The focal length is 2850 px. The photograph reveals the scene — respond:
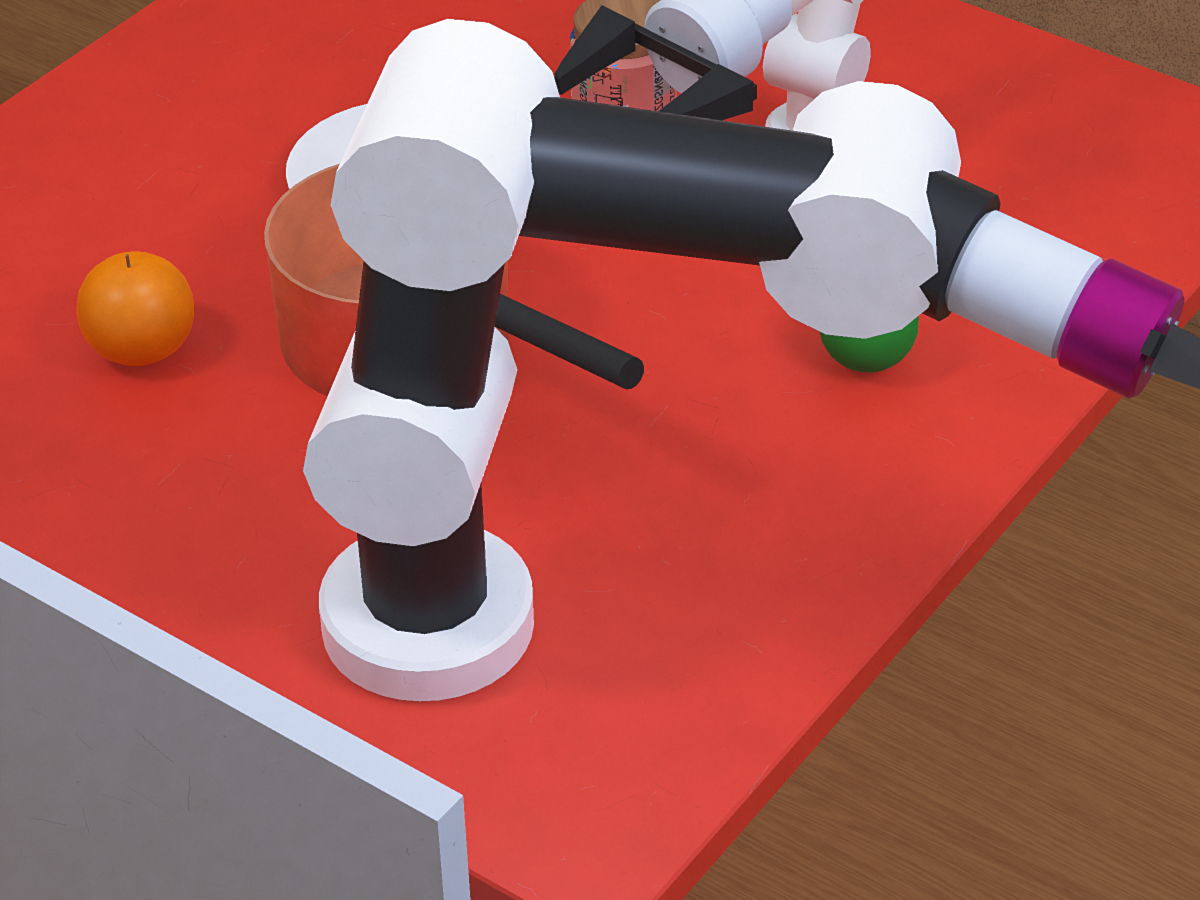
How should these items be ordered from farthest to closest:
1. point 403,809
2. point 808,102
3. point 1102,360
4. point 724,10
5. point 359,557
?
point 808,102
point 724,10
point 359,557
point 1102,360
point 403,809

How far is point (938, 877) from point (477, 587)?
0.973 metres

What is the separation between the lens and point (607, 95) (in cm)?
213.0

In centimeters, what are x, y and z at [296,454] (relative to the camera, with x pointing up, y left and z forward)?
(-0.3, 20.9, 195.5)

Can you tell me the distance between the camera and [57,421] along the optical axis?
1984 millimetres

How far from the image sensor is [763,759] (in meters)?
1.742

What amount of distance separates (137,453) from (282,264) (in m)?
0.180

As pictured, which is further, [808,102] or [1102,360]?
[808,102]

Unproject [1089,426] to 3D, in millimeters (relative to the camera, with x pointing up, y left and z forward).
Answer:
(16, -343, 1994)

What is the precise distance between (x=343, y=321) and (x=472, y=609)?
0.263 m

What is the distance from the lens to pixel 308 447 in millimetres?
1664

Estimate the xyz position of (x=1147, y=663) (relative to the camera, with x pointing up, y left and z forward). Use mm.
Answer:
(-211, -542, 2814)

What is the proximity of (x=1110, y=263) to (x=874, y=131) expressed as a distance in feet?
0.507

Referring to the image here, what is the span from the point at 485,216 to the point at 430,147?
0.165 ft

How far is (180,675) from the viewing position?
1.436 metres

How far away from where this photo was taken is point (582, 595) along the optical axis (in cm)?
185.0

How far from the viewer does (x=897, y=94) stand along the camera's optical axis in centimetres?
166.2

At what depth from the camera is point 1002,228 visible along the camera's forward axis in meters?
1.616

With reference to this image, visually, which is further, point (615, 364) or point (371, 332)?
point (615, 364)

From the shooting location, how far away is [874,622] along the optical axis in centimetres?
182.8

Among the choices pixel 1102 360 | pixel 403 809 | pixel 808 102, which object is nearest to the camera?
pixel 403 809

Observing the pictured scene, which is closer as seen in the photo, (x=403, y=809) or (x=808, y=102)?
(x=403, y=809)

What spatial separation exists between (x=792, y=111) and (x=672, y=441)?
1.088 feet
